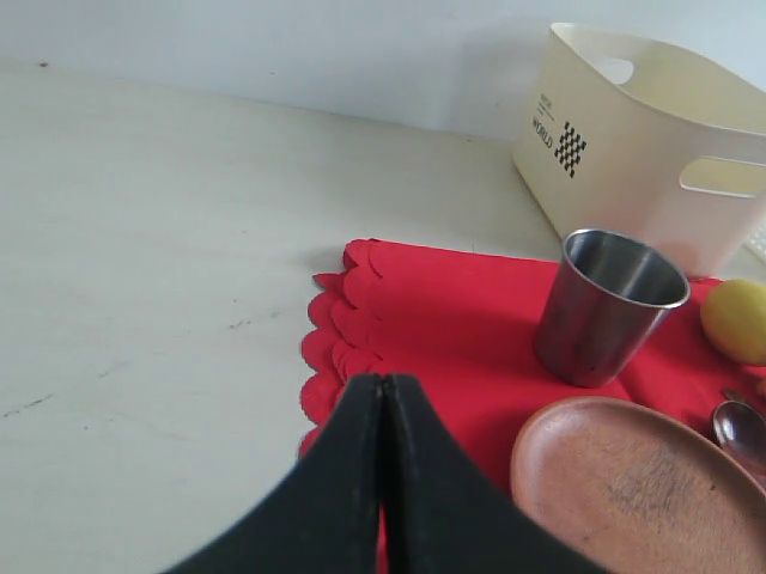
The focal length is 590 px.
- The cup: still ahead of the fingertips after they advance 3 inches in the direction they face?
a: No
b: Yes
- b
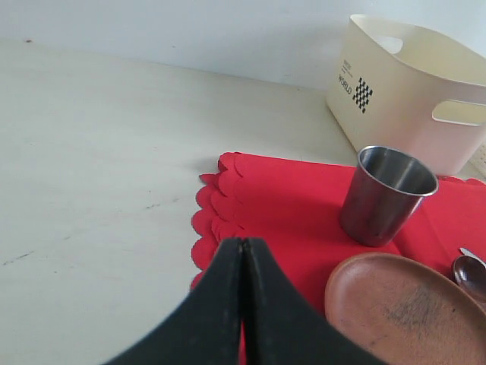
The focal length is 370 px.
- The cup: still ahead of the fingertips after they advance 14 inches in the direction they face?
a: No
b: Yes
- a
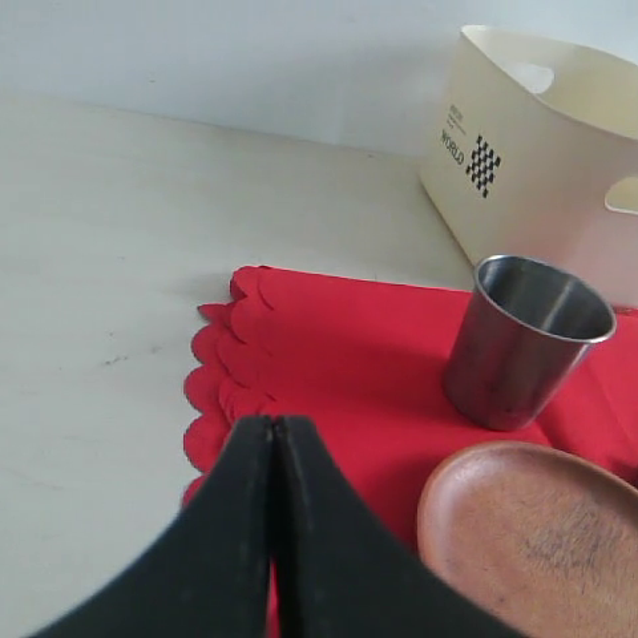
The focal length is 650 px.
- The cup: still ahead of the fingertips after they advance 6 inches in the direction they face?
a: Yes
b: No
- a
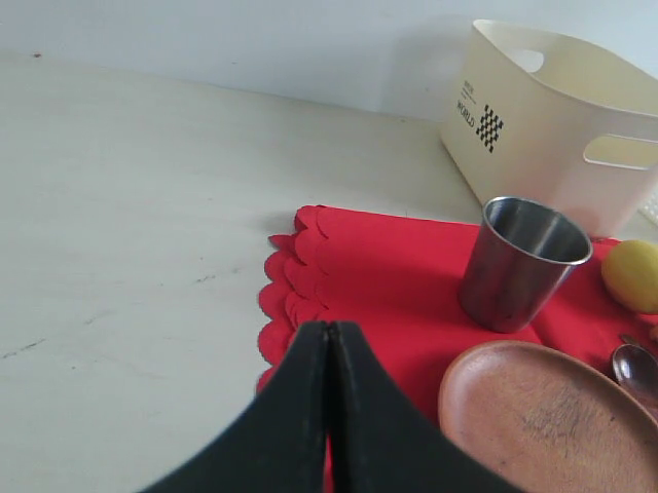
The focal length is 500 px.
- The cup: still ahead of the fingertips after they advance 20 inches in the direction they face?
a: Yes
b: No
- b
